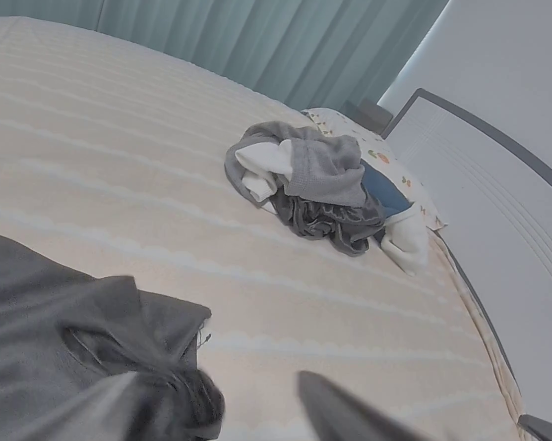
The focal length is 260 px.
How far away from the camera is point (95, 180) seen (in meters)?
0.240

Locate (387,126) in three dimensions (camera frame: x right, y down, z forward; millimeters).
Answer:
(621, -518, 1384)

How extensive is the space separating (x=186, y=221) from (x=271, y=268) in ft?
0.364

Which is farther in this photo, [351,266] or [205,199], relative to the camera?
[351,266]

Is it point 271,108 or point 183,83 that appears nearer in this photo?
point 183,83

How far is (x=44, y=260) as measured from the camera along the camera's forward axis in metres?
0.136

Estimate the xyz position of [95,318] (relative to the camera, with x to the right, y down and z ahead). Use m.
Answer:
(-0.115, 0.063, 0.132)

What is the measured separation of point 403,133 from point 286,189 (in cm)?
116.8

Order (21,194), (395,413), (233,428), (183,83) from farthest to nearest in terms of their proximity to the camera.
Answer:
1. (183,83)
2. (395,413)
3. (21,194)
4. (233,428)

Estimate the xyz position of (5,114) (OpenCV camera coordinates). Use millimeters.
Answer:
(-365, -168, 225)

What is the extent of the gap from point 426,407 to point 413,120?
1.288 metres

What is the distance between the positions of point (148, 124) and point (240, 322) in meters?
0.366

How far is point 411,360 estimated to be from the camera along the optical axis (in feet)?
1.079

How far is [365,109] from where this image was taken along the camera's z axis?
1.529m

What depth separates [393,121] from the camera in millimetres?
1351

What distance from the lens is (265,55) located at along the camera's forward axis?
53.72 inches

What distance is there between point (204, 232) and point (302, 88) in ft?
4.992

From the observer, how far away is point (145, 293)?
0.574 feet

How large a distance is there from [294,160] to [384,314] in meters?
0.258

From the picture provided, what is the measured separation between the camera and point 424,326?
42.2cm

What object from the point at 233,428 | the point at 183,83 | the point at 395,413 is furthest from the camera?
the point at 183,83

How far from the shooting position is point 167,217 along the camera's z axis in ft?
0.860

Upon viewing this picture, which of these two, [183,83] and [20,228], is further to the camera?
[183,83]
